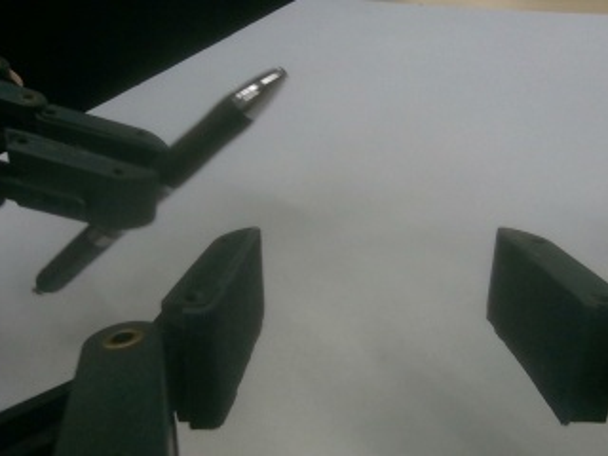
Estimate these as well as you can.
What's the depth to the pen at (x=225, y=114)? About 12.5 cm.
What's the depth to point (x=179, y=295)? About 7.3 cm.
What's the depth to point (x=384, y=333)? About 16.2 cm.
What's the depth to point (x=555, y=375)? About 7.1 cm.
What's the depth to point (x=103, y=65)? About 88.1 cm.
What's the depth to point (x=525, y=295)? About 8.0 cm.
